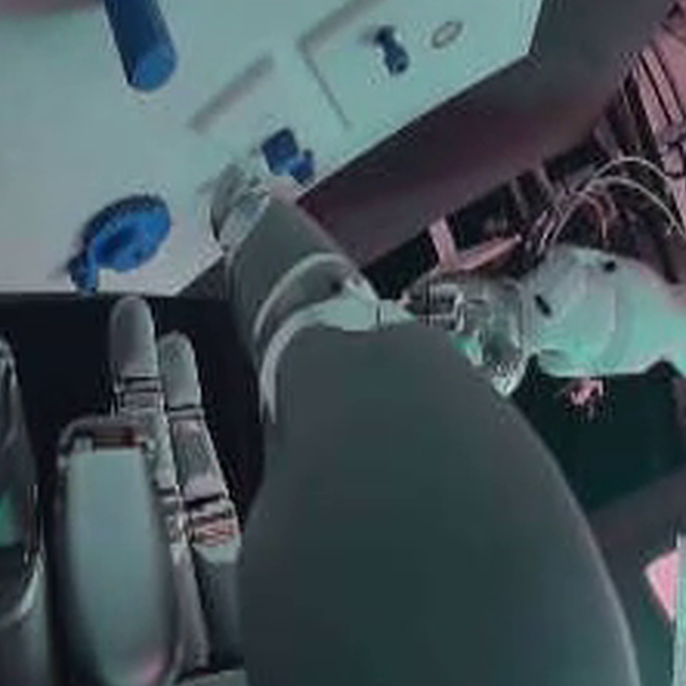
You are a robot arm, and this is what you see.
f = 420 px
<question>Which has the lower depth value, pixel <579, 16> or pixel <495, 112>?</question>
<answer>Pixel <579, 16></answer>
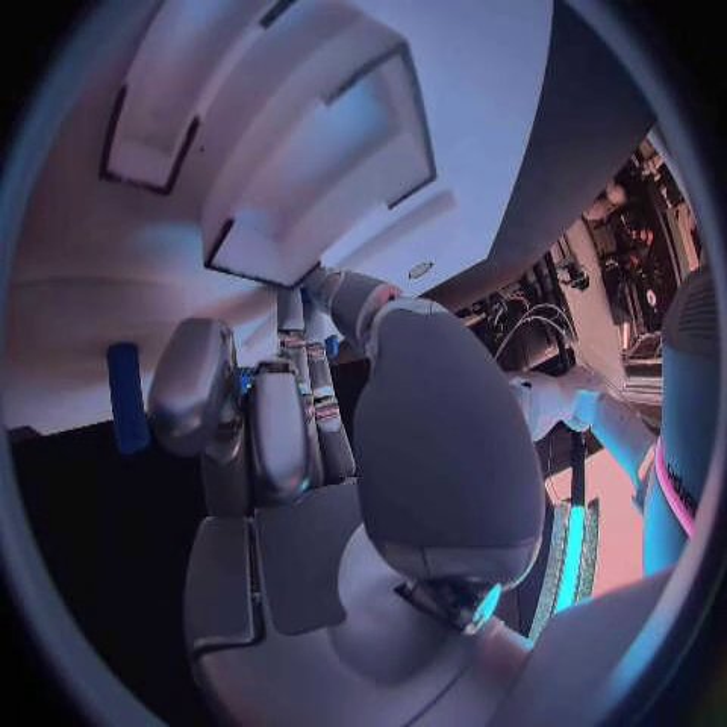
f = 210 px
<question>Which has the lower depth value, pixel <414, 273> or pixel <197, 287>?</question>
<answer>Pixel <197, 287></answer>
